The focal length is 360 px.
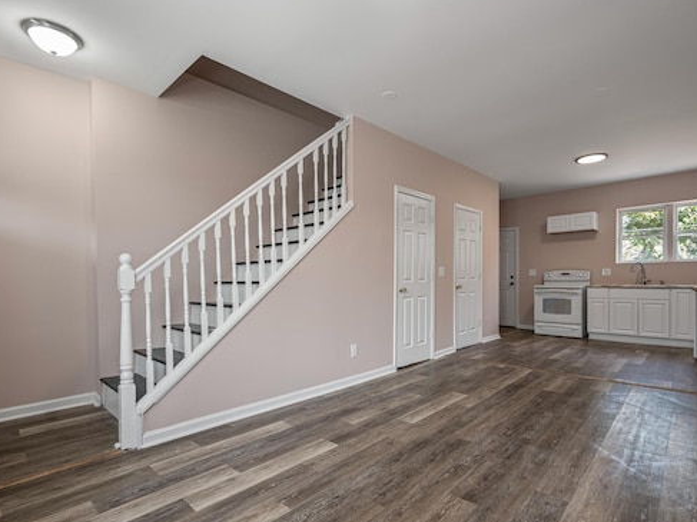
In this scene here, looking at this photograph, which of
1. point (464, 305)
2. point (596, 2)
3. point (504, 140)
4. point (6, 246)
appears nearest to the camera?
point (596, 2)

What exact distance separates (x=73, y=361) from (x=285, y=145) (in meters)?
3.16

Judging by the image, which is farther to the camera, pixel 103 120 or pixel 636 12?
pixel 103 120

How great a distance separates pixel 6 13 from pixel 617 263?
833 cm

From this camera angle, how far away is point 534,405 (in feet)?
10.2

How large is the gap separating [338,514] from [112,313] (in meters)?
2.59

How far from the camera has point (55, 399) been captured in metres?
3.05

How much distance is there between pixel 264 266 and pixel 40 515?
2.04 metres

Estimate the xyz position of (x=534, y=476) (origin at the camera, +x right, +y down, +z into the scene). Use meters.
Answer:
(1.04, 1.21, 2.02)

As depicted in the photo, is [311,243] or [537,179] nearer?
[311,243]

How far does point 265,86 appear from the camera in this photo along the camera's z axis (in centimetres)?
399

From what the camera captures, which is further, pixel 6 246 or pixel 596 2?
pixel 6 246

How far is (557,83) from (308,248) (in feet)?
8.66

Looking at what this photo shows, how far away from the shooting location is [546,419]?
9.19ft

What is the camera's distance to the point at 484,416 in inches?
113

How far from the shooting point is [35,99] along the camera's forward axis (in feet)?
10.0

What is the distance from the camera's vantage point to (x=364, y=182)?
3.98 m

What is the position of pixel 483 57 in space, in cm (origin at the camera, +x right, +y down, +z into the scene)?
(105, -158, 286)

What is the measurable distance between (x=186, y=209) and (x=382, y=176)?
214 cm

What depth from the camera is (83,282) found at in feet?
10.7

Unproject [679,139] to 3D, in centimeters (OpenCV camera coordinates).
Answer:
(404, -149, 447)

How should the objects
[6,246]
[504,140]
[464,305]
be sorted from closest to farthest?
[6,246] < [504,140] < [464,305]

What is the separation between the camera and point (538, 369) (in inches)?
168
